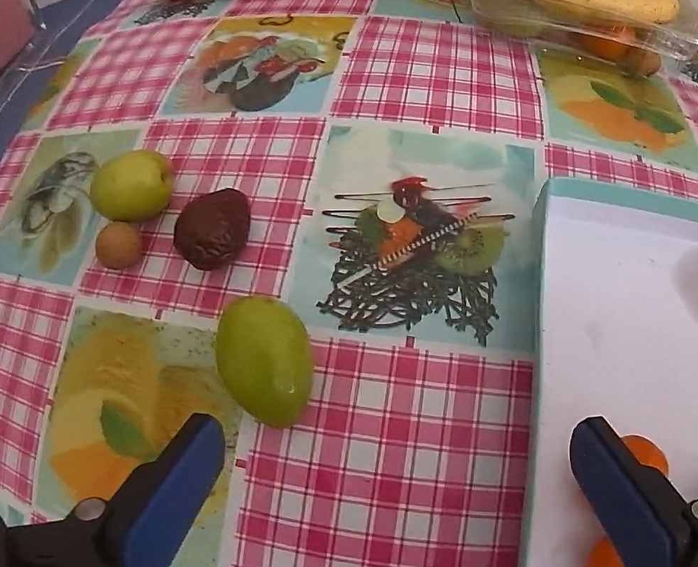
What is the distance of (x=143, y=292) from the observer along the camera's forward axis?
0.21 m

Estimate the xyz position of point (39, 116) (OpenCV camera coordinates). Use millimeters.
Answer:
(-279, -147, 292)

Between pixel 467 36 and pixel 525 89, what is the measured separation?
0.243ft

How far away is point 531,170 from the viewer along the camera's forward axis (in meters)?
0.22

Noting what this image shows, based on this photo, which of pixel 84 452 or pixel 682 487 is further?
pixel 84 452

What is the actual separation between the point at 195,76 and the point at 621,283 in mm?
301

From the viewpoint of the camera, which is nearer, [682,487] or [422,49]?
[682,487]

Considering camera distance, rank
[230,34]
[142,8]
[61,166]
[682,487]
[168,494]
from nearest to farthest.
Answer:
1. [168,494]
2. [682,487]
3. [61,166]
4. [230,34]
5. [142,8]

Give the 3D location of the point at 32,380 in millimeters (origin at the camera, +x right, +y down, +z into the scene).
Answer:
(-185, 53, 198)

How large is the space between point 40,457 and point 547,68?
15.63 inches

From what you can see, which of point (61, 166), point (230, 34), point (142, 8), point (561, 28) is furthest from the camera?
point (142, 8)

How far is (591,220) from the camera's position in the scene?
0.20 metres

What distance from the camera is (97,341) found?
0.20 metres

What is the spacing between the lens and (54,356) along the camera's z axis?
20.3 cm

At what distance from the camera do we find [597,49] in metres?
0.25

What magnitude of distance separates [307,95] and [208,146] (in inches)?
2.67

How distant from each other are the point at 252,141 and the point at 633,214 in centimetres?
21.5

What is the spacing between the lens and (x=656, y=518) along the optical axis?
5.9 centimetres

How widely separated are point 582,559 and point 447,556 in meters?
0.06

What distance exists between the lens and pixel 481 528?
0.15m

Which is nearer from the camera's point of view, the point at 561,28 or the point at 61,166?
the point at 561,28

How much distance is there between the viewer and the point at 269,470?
17.2 cm

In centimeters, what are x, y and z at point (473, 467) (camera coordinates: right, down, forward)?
(5.1, 7.7, 16.4)
